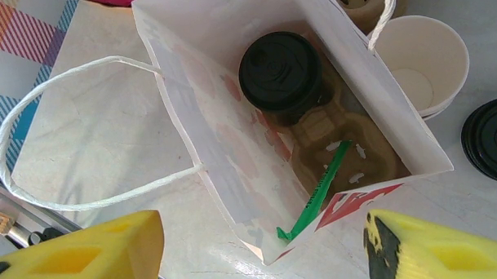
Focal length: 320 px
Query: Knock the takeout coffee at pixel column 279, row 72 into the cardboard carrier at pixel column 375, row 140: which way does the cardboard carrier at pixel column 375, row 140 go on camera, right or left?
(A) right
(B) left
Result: (A) right
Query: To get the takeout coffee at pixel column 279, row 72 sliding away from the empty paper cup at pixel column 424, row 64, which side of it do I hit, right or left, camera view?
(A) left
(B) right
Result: (B) right
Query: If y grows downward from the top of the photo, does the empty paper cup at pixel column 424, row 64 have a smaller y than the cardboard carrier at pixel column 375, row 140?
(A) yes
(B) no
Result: (A) yes
